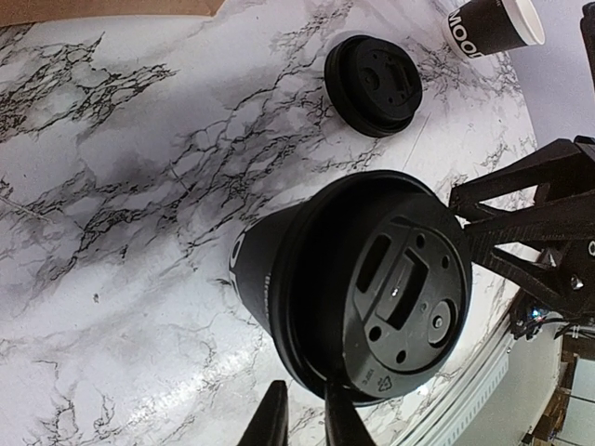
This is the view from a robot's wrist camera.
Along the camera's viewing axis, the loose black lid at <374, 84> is 0.22 metres out.
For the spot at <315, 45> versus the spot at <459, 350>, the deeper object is the spot at <459, 350>.
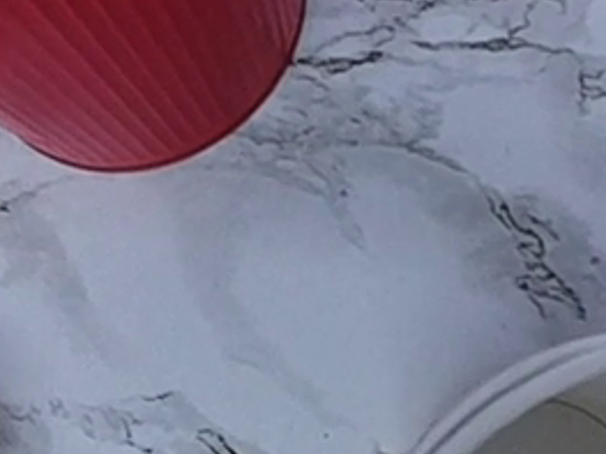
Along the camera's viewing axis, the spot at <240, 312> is 0.22 metres out.
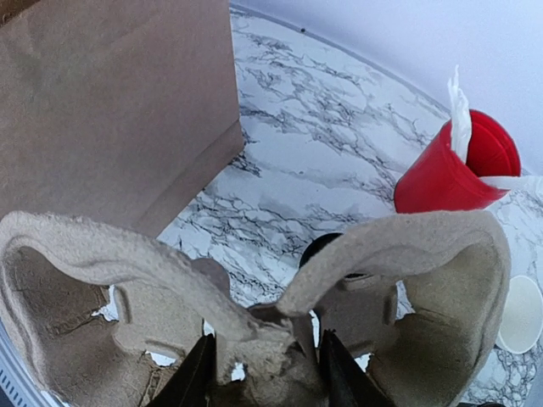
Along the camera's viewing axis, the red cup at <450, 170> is 0.25 metres out.
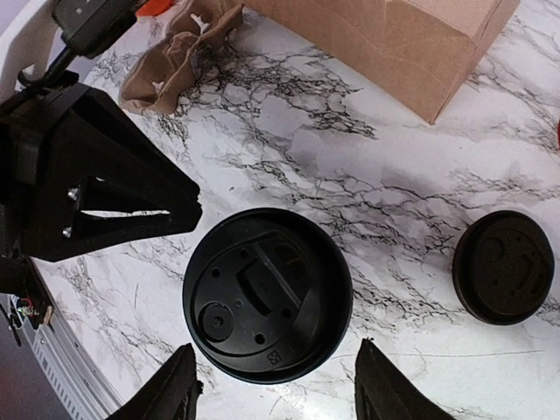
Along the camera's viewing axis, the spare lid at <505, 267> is 0.17 metres out.
